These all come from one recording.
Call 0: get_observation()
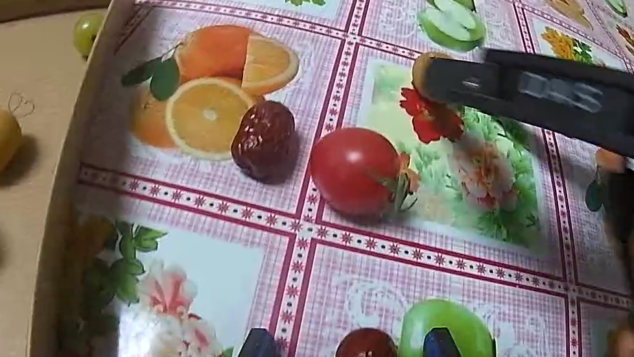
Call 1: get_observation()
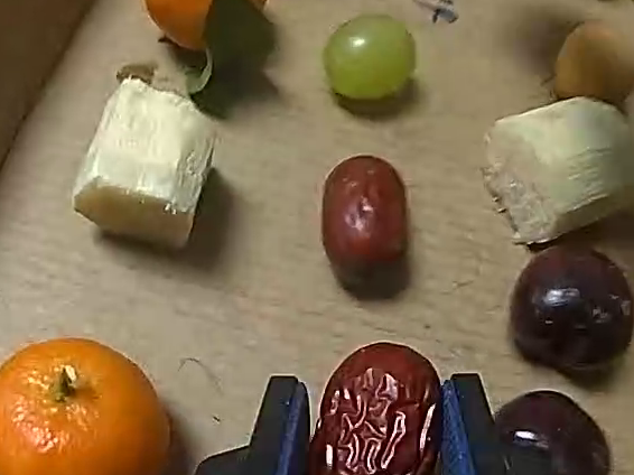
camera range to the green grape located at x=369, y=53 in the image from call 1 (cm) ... 17.5
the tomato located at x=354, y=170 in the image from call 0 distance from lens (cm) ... 13.3
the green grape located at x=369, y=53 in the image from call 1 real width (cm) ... 2.4
